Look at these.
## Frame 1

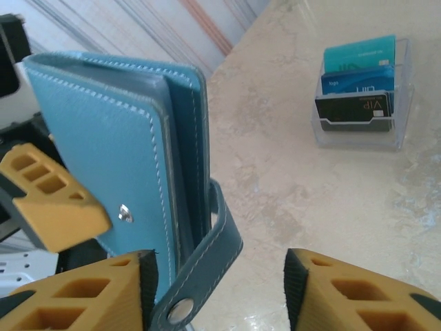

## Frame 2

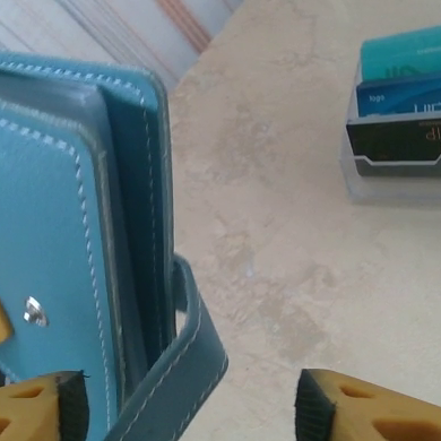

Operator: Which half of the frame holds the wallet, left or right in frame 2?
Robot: left
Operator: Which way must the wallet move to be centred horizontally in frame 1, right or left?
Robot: right
